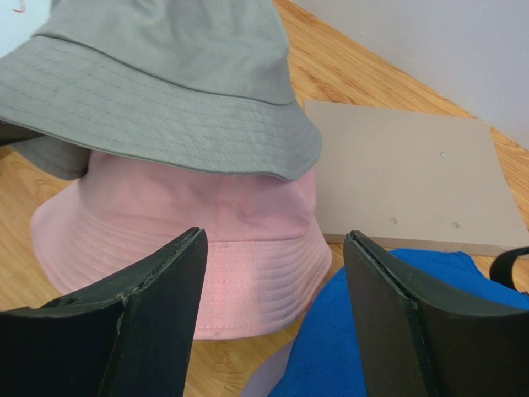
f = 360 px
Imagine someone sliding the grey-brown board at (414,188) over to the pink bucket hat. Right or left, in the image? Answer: left
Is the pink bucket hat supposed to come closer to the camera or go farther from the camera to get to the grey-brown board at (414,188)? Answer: farther
